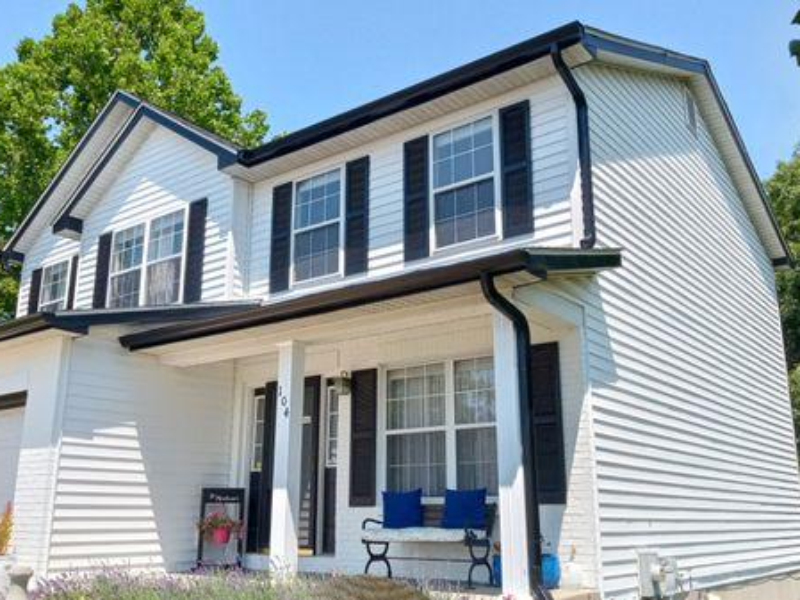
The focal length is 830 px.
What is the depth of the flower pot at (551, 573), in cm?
742.2
